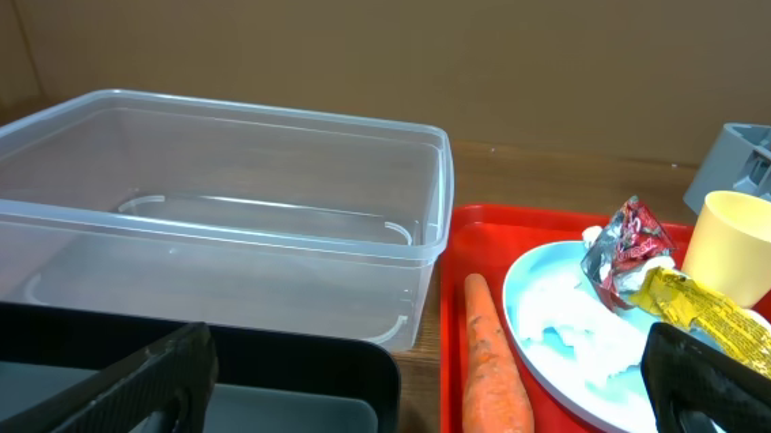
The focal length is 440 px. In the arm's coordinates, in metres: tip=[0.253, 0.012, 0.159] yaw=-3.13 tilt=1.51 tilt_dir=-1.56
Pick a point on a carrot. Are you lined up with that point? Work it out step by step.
Carrot: pixel (497, 410)
Spot straight below the gripper: below the picture
Error right in the picture ≈ 0.049 m
Error up in the picture ≈ 0.074 m
Picture right, in the arm's axes = (cos(yaw), sin(yaw)) = (cos(-3.13), sin(-3.13)) = (-1.000, -0.012)
Picture up, in the arm's axes = (-sin(yaw), cos(yaw)) = (0.012, -1.000)
Move = error right × picture right + error up × picture up = 0.049 × (-1.000, -0.012) + 0.074 × (0.012, -1.000) = (-0.048, -0.075) m
Target = tip + move = (0.253, 0.012) + (-0.048, -0.075) = (0.205, -0.063) m
Distance to move = √((-0.048)² + (-0.075)²) = 0.089 m
Lined up (within 0.02 m)? 0.089 ≥ 0.02, so no
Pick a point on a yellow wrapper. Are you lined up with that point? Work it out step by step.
Yellow wrapper: pixel (672, 296)
Spot straight below the gripper: below the picture
Error right in the picture ≈ 0.193 m
Error up in the picture ≈ 0.177 m
Picture right, in the arm's axes = (cos(yaw), sin(yaw)) = (cos(-3.13), sin(-3.13)) = (-1.000, -0.012)
Picture up, in the arm's axes = (-sin(yaw), cos(yaw)) = (0.012, -1.000)
Move = error right × picture right + error up × picture up = 0.193 × (-1.000, -0.012) + 0.177 × (0.012, -1.000) = (-0.191, -0.179) m
Target = tip + move = (0.253, 0.012) + (-0.191, -0.179) = (0.062, -0.167) m
Distance to move = √((-0.191)² + (-0.179)²) = 0.262 m
Lined up (within 0.02 m)? 0.262 ≥ 0.02, so no
